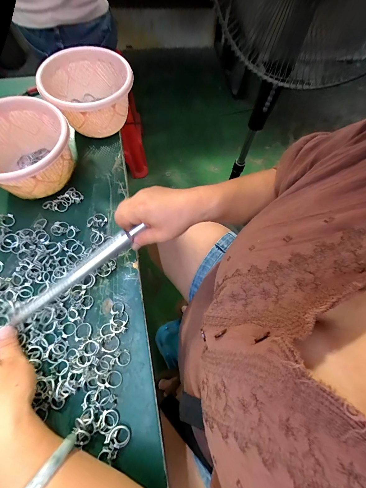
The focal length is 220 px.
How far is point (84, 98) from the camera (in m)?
0.353
